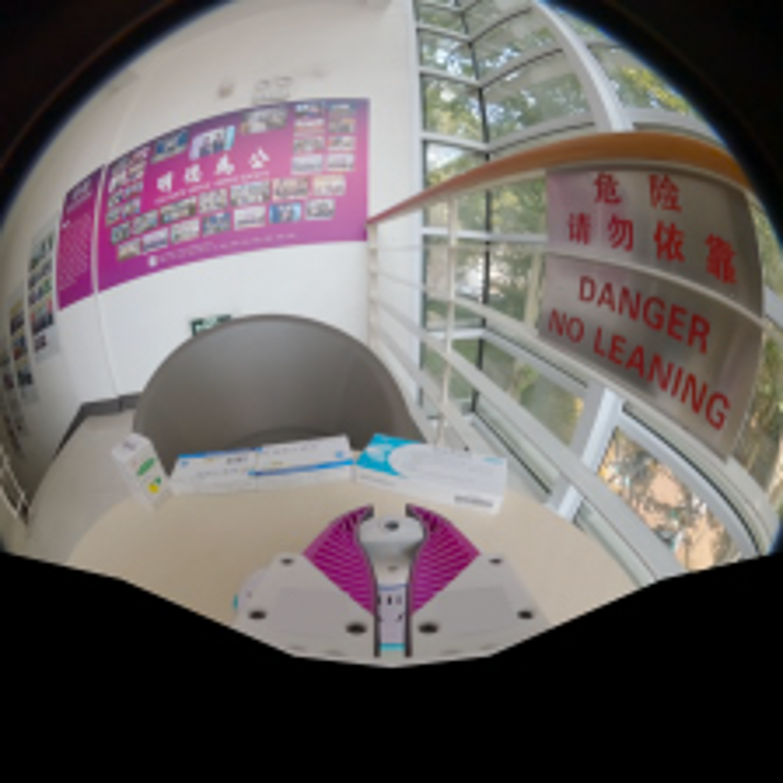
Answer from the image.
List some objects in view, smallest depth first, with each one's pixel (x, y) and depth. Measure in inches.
small white box: [466, 480]; 11.6 in
small white box: [228, 470]; 12.1 in
small white box: [326, 459]; 13.1 in
long white box: [323, 459]; 13.1 in
gray chair: [274, 379]; 35.5 in
green exit sign: [197, 326]; 70.7 in

